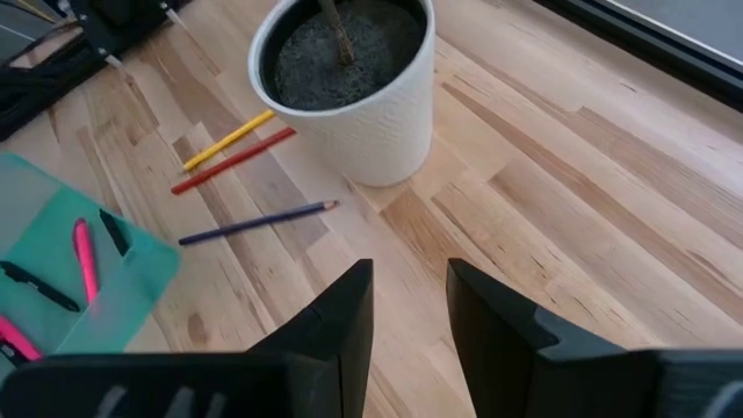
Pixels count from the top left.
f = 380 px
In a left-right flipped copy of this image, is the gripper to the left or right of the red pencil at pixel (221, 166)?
left

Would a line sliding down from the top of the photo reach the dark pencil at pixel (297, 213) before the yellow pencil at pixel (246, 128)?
no

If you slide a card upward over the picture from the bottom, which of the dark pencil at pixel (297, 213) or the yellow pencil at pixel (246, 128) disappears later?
the yellow pencil

